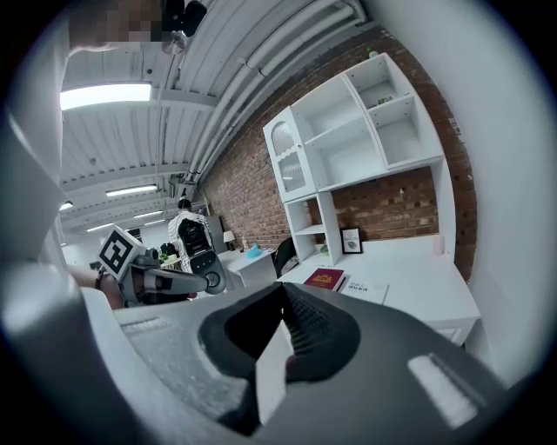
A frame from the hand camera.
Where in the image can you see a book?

x=325, y=279

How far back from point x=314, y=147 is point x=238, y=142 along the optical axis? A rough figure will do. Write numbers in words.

nine hundred forty-three millimetres

